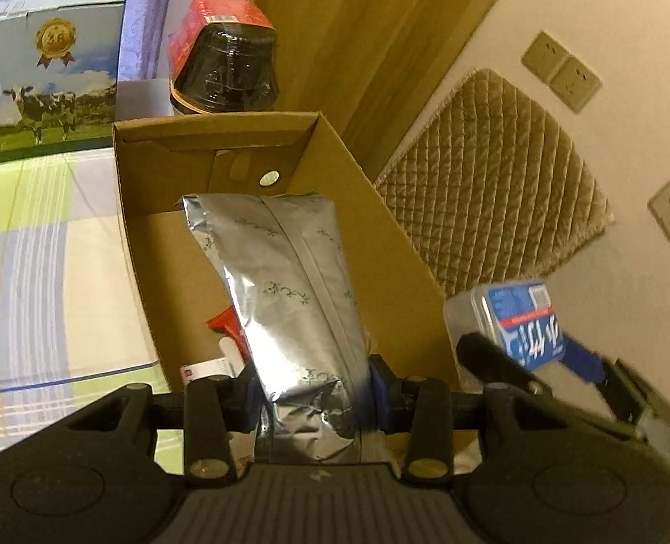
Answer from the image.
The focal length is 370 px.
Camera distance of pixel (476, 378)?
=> The camera is 0.165 m from pixel (476, 378).
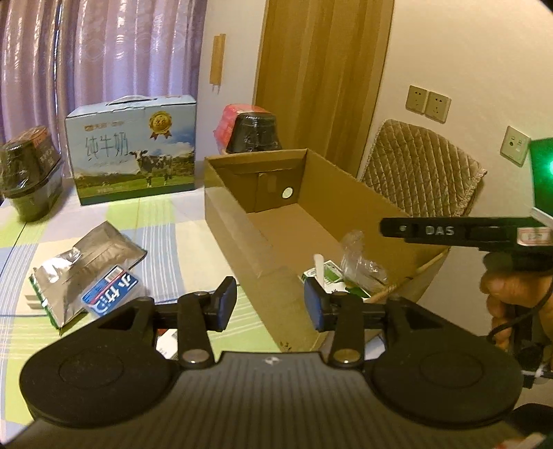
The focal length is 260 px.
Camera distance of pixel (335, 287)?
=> The camera is 0.340 m from pixel (335, 287).
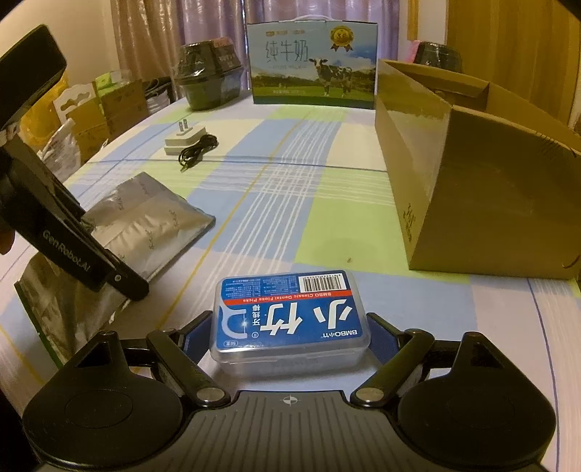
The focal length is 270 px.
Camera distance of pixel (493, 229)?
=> The camera is 0.157 m from pixel (493, 229).
